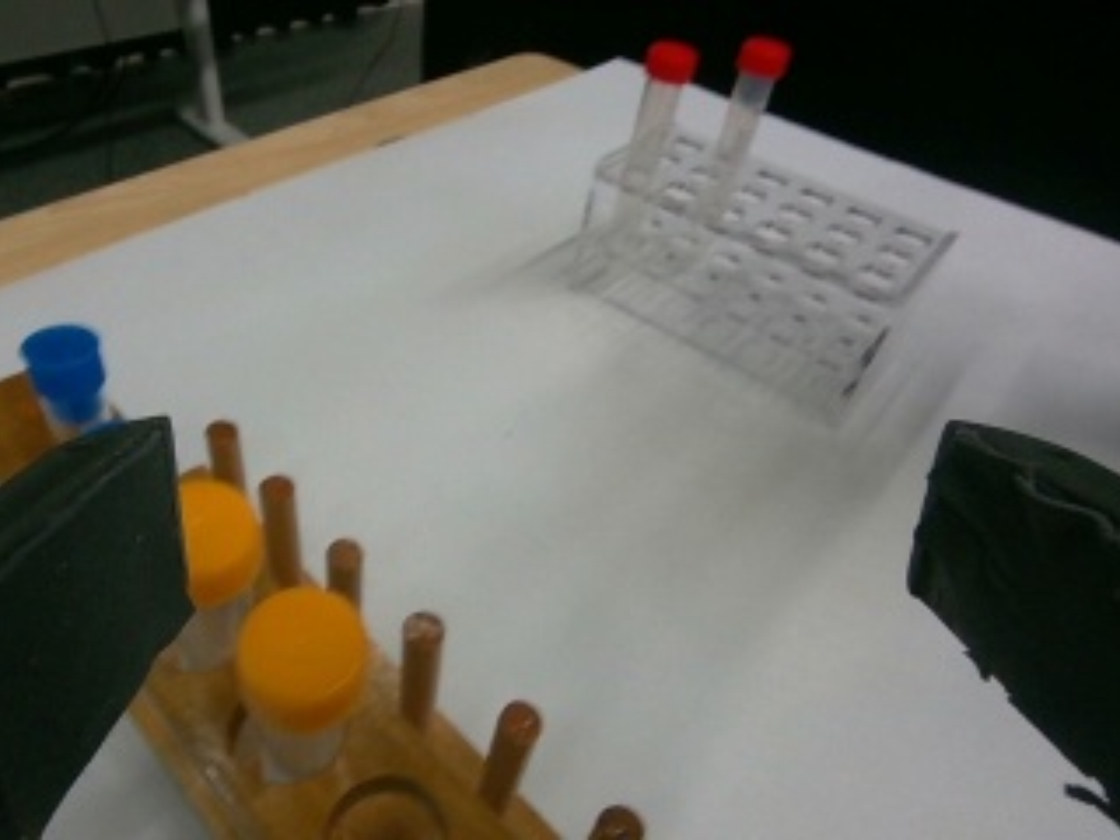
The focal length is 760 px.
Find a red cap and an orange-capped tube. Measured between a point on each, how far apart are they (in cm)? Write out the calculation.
Red cap: at (670, 57), depth ≈ 33.2 cm
Orange-capped tube: at (302, 638), depth ≈ 12.0 cm
Difference across the image ≈ 22.4 cm
Depth difference = 33.2 - 12.0 = 21.2 cm
Distance = √(difference across the image² + depth difference²) = √(22.4² + 21.2²) = 30.8 cm
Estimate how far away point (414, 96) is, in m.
0.640
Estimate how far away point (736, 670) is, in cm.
26.1
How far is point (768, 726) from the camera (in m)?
0.247
